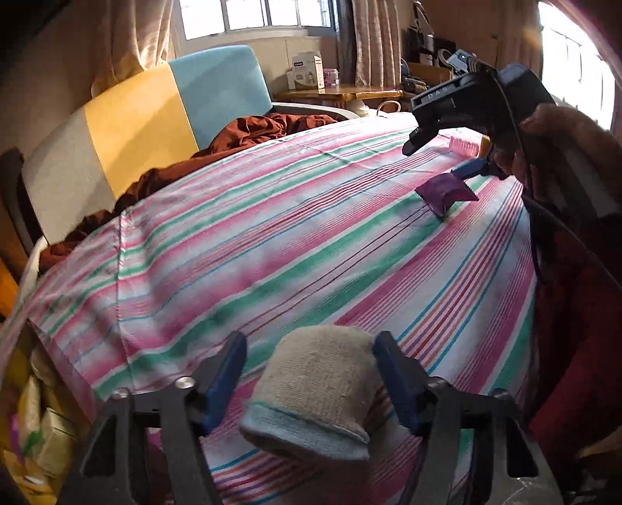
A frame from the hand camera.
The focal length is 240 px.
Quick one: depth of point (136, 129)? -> 0.573 m
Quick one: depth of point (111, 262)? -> 0.233 m
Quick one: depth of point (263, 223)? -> 0.244 m
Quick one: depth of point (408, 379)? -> 0.075 m
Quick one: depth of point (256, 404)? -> 0.088 m
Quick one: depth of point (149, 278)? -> 0.212 m
